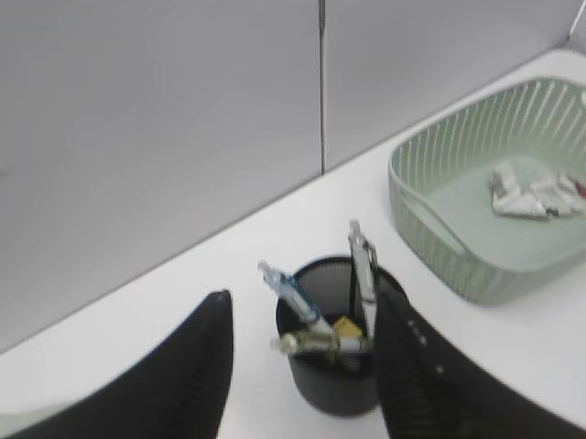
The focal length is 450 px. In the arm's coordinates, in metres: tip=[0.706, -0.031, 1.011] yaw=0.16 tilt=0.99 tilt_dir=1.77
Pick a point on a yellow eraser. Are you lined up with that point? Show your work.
Yellow eraser: at (344, 326)
Going straight down, the gripper lands: below the image
Offset right in the image ≈ 0.021 m
Offset up in the image ≈ 0.078 m
Image right, in the arm's axes = (cos(yaw), sin(yaw)) = (cos(0.16), sin(0.16)) = (0.987, 0.159)
Image up, in the arm's axes = (-sin(yaw), cos(yaw)) = (-0.159, 0.987)
Move = offset right × image right + offset up × image up = 0.021 × (0.987, 0.159) + 0.078 × (-0.159, 0.987) = (0.008, 0.080) m
Target = tip + move = (0.706, -0.031) + (0.008, 0.080) = (0.714, 0.049) m
Length of the move = √(0.008² + 0.080²) = 0.080 m
Lined up (within 0.02 m)? 0.080 ≥ 0.02, so no
